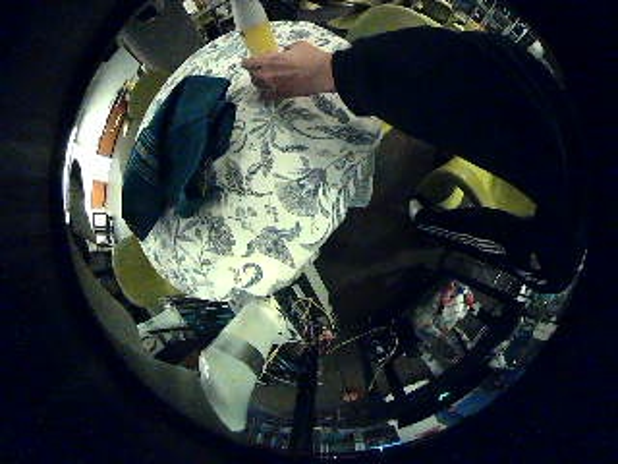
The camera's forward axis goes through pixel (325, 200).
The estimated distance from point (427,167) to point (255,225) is 1354 mm.
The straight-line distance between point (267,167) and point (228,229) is 136 mm.
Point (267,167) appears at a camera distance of 244 mm.
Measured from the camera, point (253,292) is 219 mm away.
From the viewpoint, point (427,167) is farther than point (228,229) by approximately 881 mm.
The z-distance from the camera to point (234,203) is 237 mm.
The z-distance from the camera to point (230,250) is 228 mm.
